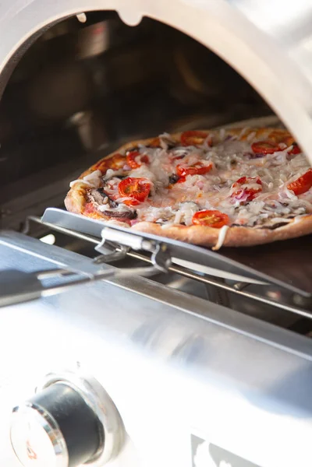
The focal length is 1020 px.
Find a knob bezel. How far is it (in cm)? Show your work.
Position in the image: (98, 409)
Endpoints: (68, 371), (118, 451)
Size in pixels = sqrt((118 - 68)^2 + (451 - 371)^2) = 94 px
Real size: about 6.5 cm
Depth = focal length * real size / size in pixels = 1020 * 6.5 / 94 = 70.5 cm
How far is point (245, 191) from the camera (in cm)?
86.9
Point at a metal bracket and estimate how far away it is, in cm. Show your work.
Position in the image: (134, 244)
Endpoints: (101, 241), (170, 256)
Size in pixels = sqrt((170 - 101)^2 + (256 - 241)^2) = 71 px
Real size: about 5.0 cm
Depth = focal length * real size / size in pixels = 1020 * 5.0 / 71 = 71.8 cm
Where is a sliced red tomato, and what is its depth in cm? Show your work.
Position in the image: (210, 219)
Endpoints: (192, 218), (228, 219)
Size in pixels = sqrt((228 - 192)^2 + (219 - 218)^2) = 36 px
Real size: about 2.9 cm
Depth = focal length * real size / size in pixels = 1020 * 2.9 / 36 = 82.2 cm
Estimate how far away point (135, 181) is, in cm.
90.1
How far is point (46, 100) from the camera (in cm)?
92.2
